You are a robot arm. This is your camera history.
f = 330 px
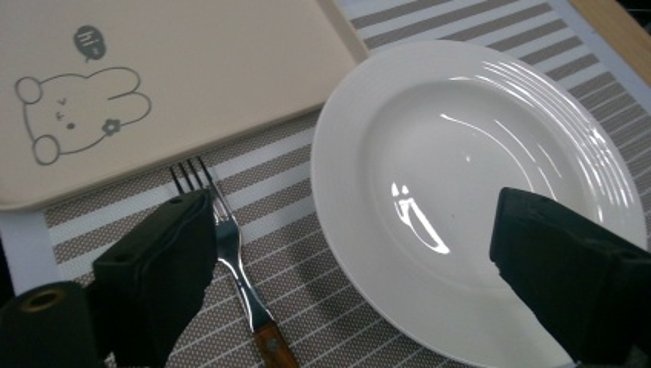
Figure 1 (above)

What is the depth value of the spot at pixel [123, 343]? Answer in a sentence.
The distance between the lens and the spot at pixel [123, 343] is 62 mm.
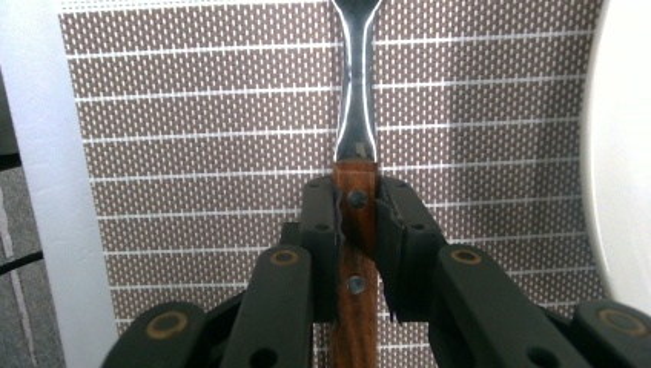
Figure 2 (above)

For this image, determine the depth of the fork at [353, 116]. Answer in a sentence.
The fork at [353, 116] lies at roughly 92 mm from the camera.
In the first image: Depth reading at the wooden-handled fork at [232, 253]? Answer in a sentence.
The z-distance from the camera to the wooden-handled fork at [232, 253] is 195 mm.
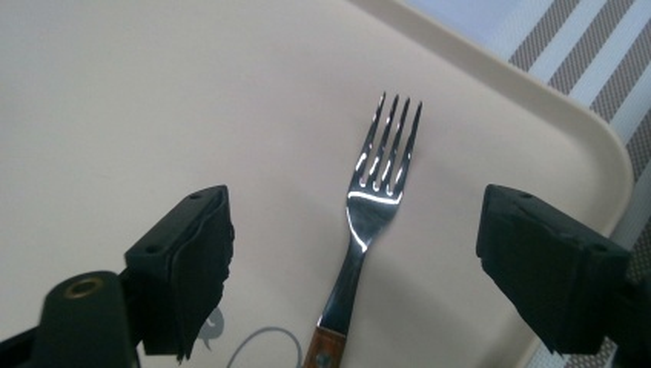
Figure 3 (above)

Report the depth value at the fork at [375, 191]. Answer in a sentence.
Along the camera's viewing axis, the fork at [375, 191] is 161 mm out.
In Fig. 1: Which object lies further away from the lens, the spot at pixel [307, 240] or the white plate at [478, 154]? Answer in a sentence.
Of the spot at pixel [307, 240] and the white plate at [478, 154], the one sitting further away is the white plate at [478, 154].
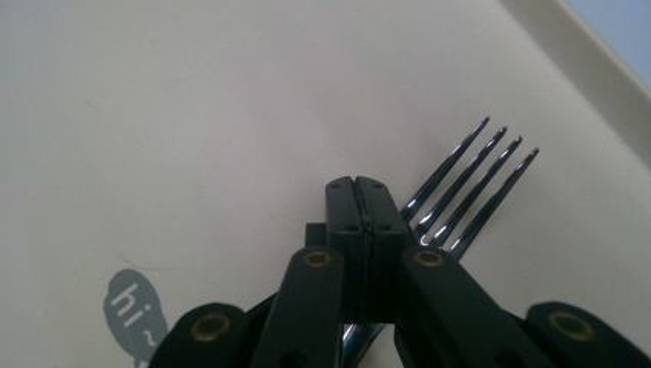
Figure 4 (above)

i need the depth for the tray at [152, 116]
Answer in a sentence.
The distance between the camera and the tray at [152, 116] comes out to 131 mm.
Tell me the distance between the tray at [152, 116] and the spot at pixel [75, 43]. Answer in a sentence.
The Euclidean distance from the tray at [152, 116] to the spot at pixel [75, 43] measures 52 mm.
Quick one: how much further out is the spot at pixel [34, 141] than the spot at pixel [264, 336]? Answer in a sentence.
Relative to the spot at pixel [264, 336], the spot at pixel [34, 141] is further back by 81 mm.
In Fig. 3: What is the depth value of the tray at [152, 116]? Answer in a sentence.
The distance between the lens and the tray at [152, 116] is 182 mm.
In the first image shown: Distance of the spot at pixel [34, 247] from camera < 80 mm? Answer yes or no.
No.
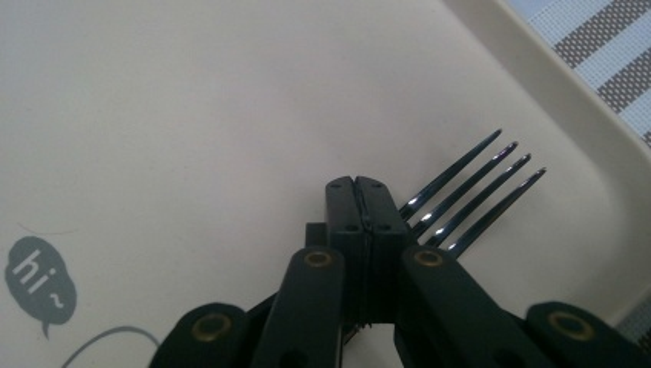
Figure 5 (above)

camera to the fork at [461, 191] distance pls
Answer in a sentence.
The z-distance from the camera to the fork at [461, 191] is 115 mm.
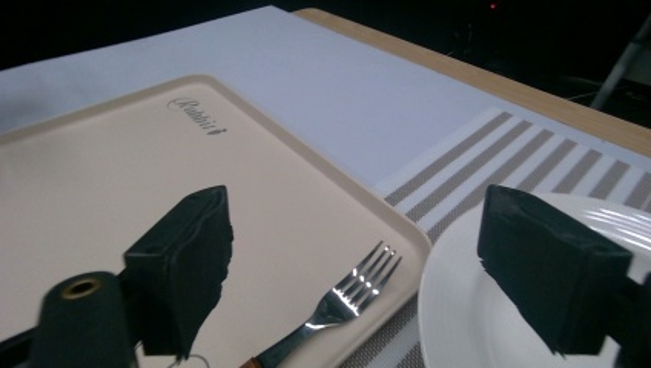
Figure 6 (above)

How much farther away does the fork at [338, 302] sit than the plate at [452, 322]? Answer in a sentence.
From the camera, the fork at [338, 302] is more distant than the plate at [452, 322] by 37 mm.
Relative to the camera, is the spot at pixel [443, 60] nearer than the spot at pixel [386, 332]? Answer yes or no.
No.
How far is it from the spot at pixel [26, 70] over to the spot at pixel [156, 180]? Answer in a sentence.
The estimated distance from the spot at pixel [156, 180] to the spot at pixel [26, 70] is 339 mm.
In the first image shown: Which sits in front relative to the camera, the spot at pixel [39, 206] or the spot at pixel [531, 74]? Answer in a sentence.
Of the two, the spot at pixel [39, 206] and the spot at pixel [531, 74], the one nearest the camera is the spot at pixel [39, 206].
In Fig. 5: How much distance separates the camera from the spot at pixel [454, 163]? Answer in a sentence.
Along the camera's viewing axis, the spot at pixel [454, 163] is 118 mm out.
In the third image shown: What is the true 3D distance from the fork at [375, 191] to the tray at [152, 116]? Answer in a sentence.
The fork at [375, 191] and the tray at [152, 116] are 127 mm apart.
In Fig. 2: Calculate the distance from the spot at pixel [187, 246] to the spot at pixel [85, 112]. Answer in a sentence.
The distance from the spot at pixel [187, 246] to the spot at pixel [85, 112] is 53 mm.
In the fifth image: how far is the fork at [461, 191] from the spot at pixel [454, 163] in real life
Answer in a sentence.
The distance of the spot at pixel [454, 163] from the fork at [461, 191] is about 10 mm.
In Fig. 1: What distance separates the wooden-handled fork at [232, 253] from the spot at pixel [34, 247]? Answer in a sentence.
The segment joining the wooden-handled fork at [232, 253] and the spot at pixel [34, 247] has a length of 107 mm.
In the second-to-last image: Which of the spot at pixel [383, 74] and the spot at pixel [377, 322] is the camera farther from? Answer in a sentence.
Measured from the camera, the farther of the spot at pixel [383, 74] and the spot at pixel [377, 322] is the spot at pixel [383, 74].
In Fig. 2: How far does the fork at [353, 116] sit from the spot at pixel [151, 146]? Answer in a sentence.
Between the spot at pixel [151, 146] and the fork at [353, 116], the distance is 65 mm.
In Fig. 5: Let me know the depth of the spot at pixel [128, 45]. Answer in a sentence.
The distance between the lens and the spot at pixel [128, 45] is 129 mm.
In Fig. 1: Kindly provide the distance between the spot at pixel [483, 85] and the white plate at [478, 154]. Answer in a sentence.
The spot at pixel [483, 85] and the white plate at [478, 154] are 50 mm apart.
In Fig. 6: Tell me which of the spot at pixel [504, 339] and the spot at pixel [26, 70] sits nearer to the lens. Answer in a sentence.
Depth-wise, of the spot at pixel [504, 339] and the spot at pixel [26, 70], the nearer is the spot at pixel [504, 339].
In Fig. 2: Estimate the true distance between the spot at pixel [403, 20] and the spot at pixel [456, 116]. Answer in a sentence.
Measured in 3D, the distance from the spot at pixel [403, 20] to the spot at pixel [456, 116] is 33 mm.
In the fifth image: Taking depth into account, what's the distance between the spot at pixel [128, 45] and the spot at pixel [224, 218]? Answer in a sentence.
The spot at pixel [224, 218] lies at a distance from the spot at pixel [128, 45] of about 80 mm.
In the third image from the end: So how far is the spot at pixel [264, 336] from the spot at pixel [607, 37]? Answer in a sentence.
Between the spot at pixel [264, 336] and the spot at pixel [607, 37], the distance is 166 mm.
